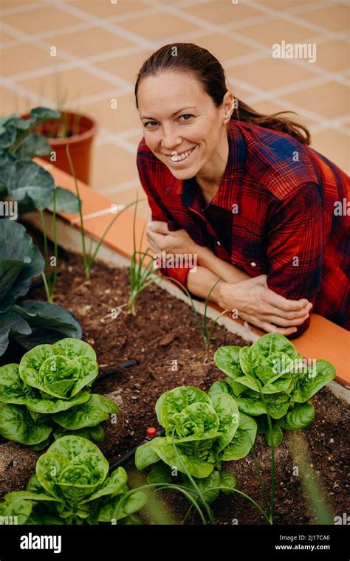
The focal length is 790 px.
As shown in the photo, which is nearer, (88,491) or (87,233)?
(88,491)

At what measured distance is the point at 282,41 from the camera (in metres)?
5.43

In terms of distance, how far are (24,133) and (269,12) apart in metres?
3.72

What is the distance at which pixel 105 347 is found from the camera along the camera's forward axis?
7.90 feet

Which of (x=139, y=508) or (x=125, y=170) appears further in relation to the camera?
(x=125, y=170)

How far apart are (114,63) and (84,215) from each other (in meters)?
2.57

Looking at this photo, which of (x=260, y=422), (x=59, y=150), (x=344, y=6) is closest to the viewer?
(x=260, y=422)

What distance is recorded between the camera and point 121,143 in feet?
14.7

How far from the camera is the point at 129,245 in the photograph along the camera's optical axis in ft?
9.14

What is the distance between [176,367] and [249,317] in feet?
0.91

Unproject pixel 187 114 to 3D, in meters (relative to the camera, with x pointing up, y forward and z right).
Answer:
(0.41, 1.95, 0.03)

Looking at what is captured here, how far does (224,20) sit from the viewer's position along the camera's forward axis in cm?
583

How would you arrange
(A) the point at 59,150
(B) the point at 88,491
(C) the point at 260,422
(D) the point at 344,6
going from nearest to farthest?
(B) the point at 88,491
(C) the point at 260,422
(A) the point at 59,150
(D) the point at 344,6

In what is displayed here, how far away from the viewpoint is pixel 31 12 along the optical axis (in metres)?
6.02

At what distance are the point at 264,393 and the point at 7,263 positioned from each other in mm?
787

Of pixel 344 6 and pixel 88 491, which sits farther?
pixel 344 6

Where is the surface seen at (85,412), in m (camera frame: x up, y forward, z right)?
(-0.32, 1.89, -0.22)

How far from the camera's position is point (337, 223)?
92.0 inches

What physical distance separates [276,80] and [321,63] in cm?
46

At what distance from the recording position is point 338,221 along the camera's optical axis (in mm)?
2336

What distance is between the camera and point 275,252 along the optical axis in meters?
2.16

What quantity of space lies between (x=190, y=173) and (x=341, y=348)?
0.69 m

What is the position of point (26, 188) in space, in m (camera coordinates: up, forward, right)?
(0.31, 2.67, -0.51)
